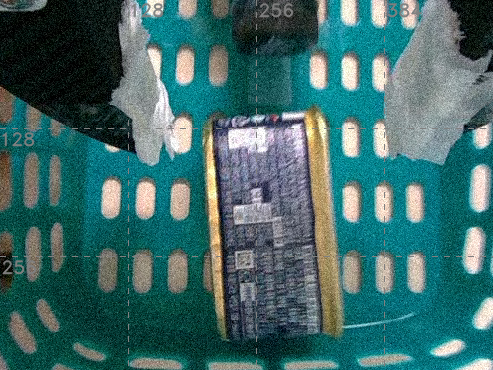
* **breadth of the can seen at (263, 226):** 0.052 m
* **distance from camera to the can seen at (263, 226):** 0.173 m
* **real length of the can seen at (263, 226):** 0.092 m
